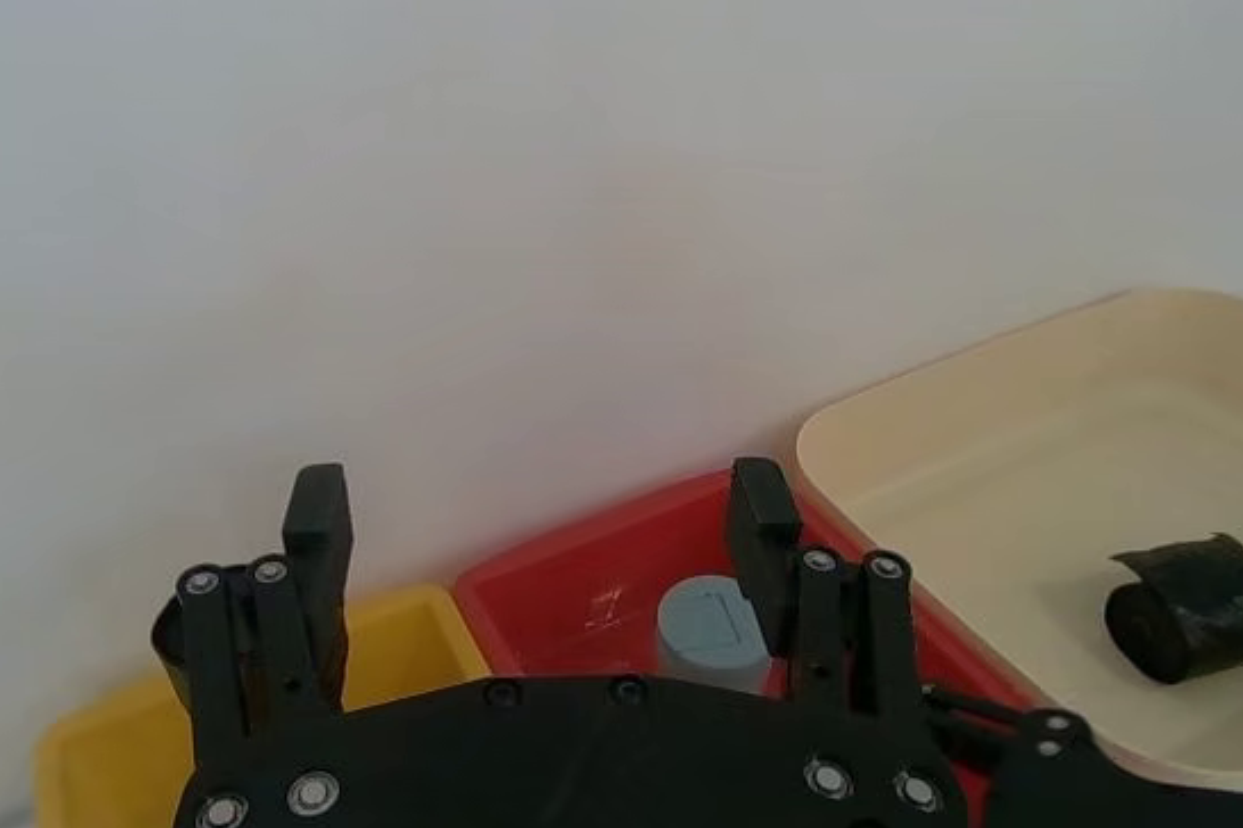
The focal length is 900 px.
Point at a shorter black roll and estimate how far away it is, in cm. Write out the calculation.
Pixel: (1182, 613)
Edges: (1181, 542), (1181, 681)
Size in pixels = 681 - 542 = 139 px
True size ≈ 7.2 cm
Depth = focal length × true size / size in pixels = 900 × 7.2 / 139 = 46.6 cm
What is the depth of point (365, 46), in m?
0.307
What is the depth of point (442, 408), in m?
0.403
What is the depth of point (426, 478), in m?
0.419
